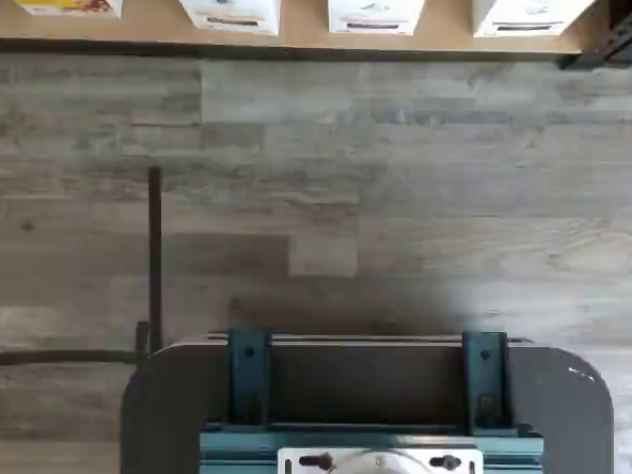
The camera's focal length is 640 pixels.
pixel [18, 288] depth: 1004mm
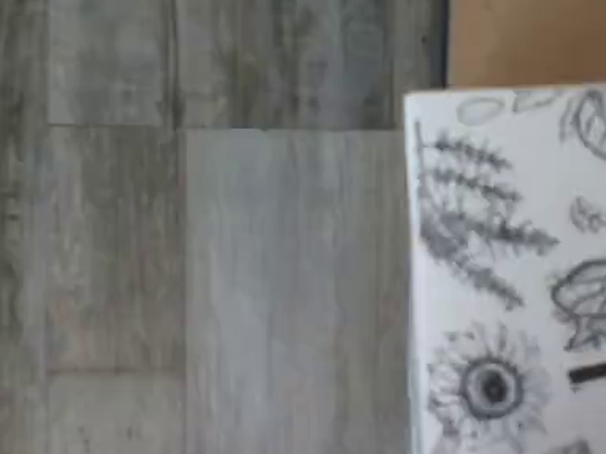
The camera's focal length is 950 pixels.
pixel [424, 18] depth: 372mm
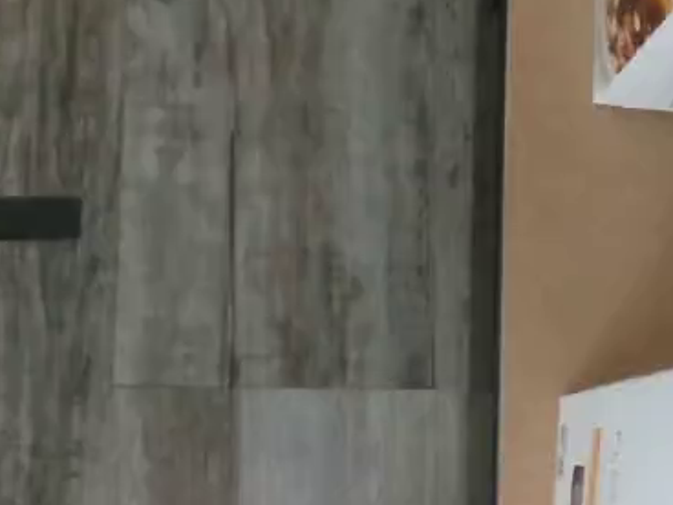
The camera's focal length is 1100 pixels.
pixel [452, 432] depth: 459mm
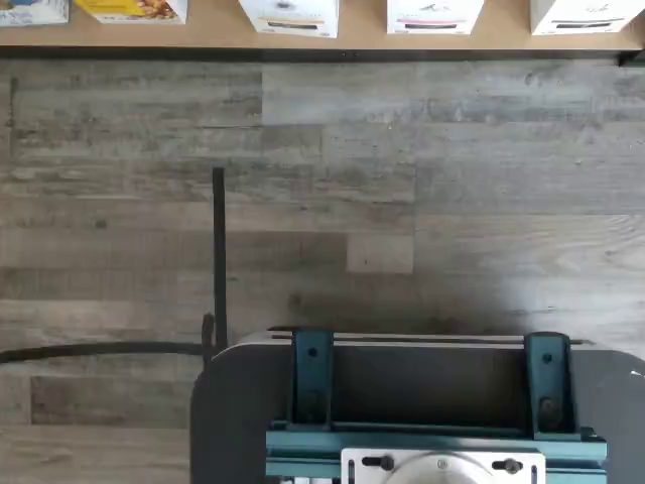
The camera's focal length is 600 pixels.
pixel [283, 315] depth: 979mm
